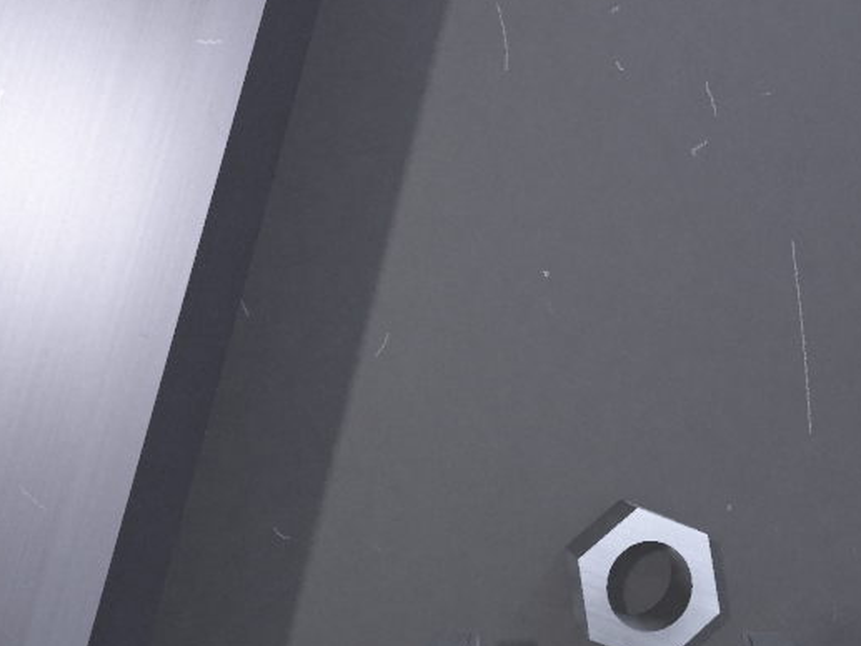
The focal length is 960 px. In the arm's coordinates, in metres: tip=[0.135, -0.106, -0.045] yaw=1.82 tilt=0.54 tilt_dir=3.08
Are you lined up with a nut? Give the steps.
Nut: at (670, 611)
Where the gripper would land: (570, 596)
Offset right in the image ≈ 0.018 m
Offset up in the image ≈ -0.002 m
Image right, in the arm's axes = (cos(yaw), sin(yaw)) = (cos(1.82), sin(1.82)) = (-0.247, 0.969)
Image up, in the arm's axes = (-sin(yaw), cos(yaw)) = (-0.969, -0.247)
Move = offset right × image right + offset up × image up = 0.018 × (-0.247, 0.969) + (-0.002) × (-0.969, -0.247) = (-0.003, 0.018) m
Target = tip + move = (0.135, -0.106) + (-0.003, 0.018) = (0.132, -0.088) m
Length of the move = √((-0.003)² + 0.018²) = 0.018 m
Lined up (within 0.02 m)? 0.018 < 0.02, so yes
